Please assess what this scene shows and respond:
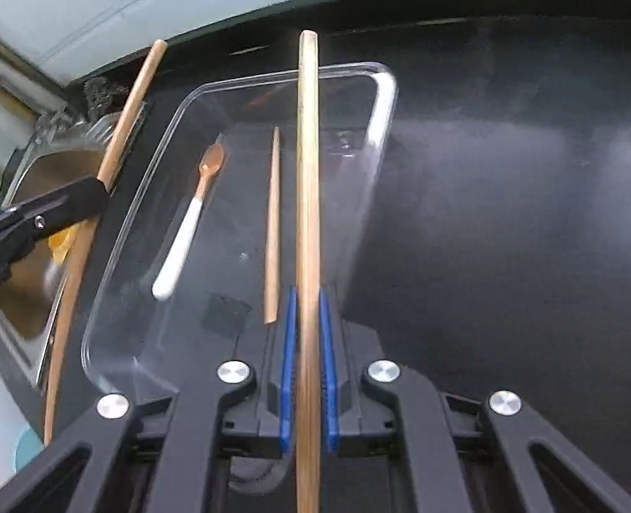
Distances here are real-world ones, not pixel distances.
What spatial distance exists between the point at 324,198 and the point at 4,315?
565 millimetres

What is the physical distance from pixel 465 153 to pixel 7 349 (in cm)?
64.3

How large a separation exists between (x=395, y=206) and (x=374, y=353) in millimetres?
167

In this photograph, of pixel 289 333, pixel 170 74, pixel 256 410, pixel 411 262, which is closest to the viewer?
pixel 256 410

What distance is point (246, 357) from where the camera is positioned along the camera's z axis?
0.304 feet

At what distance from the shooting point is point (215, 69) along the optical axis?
1.312ft

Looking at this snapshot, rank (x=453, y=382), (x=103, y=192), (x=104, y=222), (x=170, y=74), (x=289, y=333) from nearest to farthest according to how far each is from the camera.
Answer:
(x=289, y=333) < (x=103, y=192) < (x=453, y=382) < (x=104, y=222) < (x=170, y=74)

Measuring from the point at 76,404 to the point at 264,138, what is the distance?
0.34 meters

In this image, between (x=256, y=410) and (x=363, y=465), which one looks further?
(x=363, y=465)

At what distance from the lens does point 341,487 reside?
8.04 inches

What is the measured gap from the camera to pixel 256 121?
31.7 cm

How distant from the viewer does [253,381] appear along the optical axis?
0.08 metres

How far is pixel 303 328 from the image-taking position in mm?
117

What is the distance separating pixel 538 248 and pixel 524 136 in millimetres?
76

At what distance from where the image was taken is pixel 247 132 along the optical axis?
0.33 meters

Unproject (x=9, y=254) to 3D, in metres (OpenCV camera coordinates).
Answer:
(-0.115, 0.004, 0.113)

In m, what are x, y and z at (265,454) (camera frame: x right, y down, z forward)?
(-0.010, 0.042, 0.073)

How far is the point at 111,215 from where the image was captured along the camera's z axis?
402mm

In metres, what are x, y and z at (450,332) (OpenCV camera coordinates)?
(0.076, 0.044, 0.207)

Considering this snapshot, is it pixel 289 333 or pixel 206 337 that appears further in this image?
pixel 206 337

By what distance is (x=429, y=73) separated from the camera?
10.48 inches

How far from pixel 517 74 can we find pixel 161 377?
360 millimetres

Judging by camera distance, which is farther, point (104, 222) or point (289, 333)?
point (104, 222)
